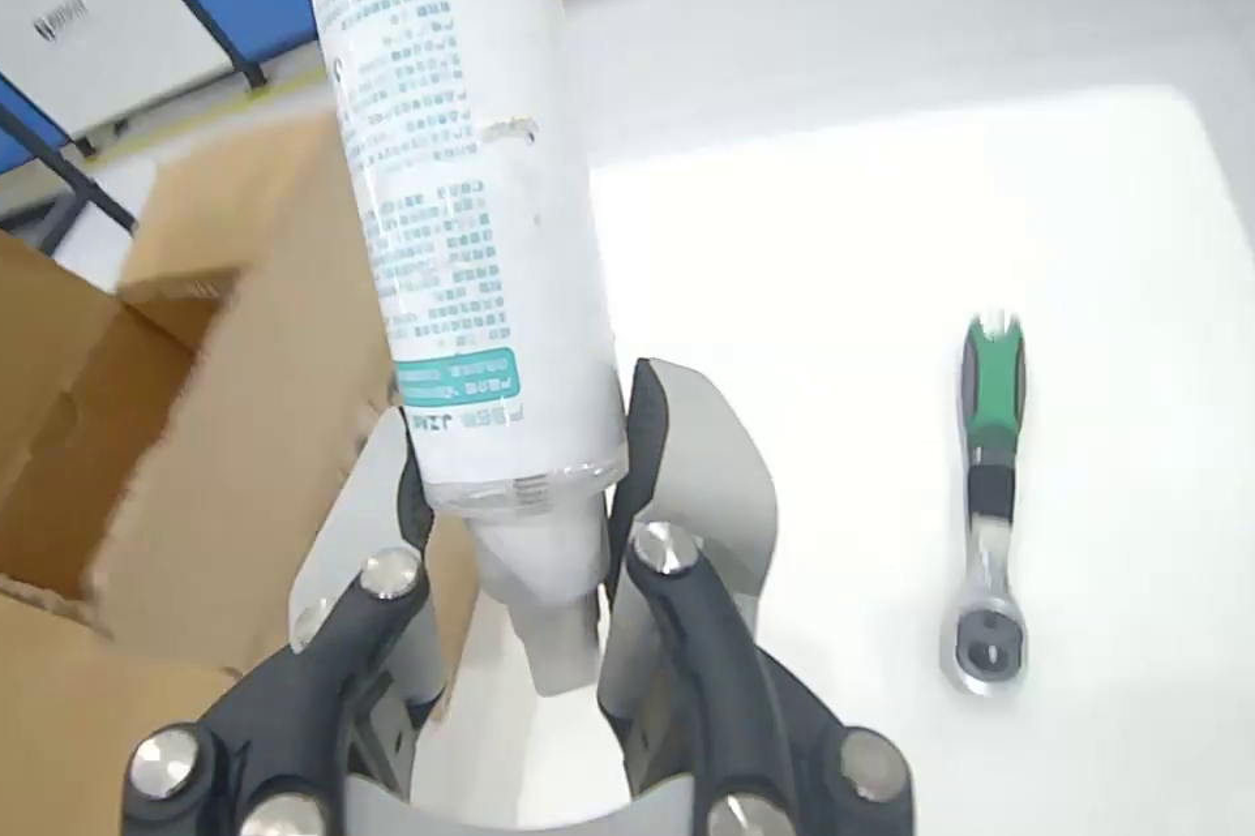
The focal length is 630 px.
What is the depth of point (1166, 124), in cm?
37.1
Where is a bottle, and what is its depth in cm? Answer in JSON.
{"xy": [465, 247], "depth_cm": 9.1}
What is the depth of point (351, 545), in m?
0.093
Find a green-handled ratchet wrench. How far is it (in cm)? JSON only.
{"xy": [990, 506], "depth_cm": 29.5}
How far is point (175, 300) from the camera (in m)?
0.464
